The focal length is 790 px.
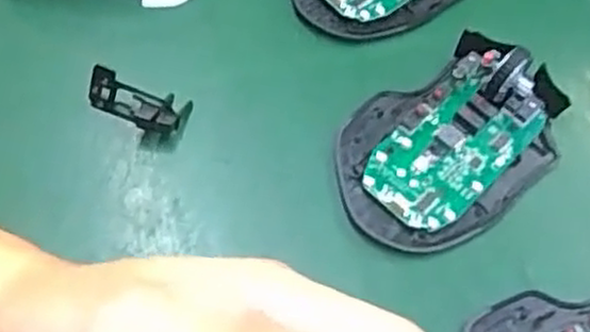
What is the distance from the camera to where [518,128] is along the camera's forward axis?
0.353 m

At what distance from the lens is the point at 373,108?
35.5 cm

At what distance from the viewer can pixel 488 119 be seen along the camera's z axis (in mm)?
350

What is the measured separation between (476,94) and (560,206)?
60 mm

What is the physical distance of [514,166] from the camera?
1.143 ft

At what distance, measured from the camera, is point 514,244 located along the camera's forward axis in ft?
1.083

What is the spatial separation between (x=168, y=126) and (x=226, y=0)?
0.281ft

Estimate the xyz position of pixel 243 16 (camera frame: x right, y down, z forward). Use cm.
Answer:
(-2.5, -7.3, 38.0)

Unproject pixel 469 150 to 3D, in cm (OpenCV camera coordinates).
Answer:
(7.5, -0.7, 34.3)

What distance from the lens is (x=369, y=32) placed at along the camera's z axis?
0.380 metres

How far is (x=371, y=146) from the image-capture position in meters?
0.345

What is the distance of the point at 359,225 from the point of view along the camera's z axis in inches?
12.83

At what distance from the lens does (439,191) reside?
33.4 cm

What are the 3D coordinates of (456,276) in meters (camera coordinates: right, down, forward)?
(0.064, 0.043, 0.320)
